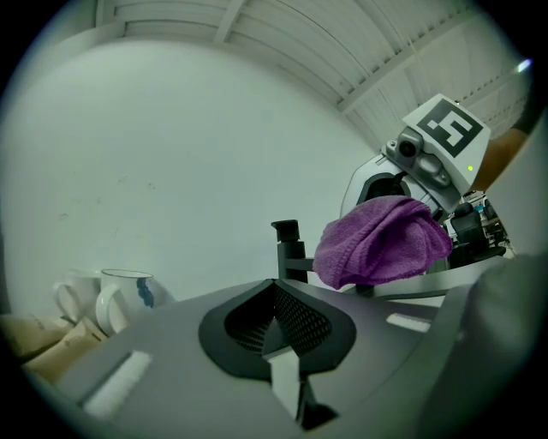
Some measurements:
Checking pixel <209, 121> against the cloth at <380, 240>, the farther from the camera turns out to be pixel <209, 121>.
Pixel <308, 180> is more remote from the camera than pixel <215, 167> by 16.8 cm.
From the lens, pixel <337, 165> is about 63.1 cm away.
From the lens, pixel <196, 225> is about 22.1 cm away.
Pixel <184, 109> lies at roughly 26.8 cm from the camera.
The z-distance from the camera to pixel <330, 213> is 44.9 cm.
